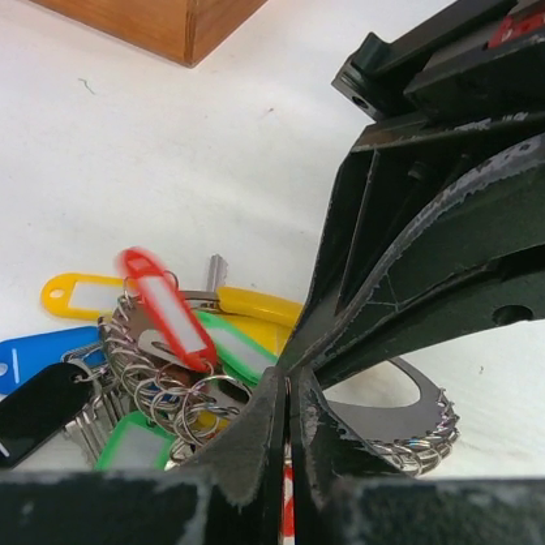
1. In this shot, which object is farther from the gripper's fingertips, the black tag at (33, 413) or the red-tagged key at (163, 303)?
The black tag
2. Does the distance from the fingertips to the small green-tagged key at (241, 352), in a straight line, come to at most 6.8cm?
Yes
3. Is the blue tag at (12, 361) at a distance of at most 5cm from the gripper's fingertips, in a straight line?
No
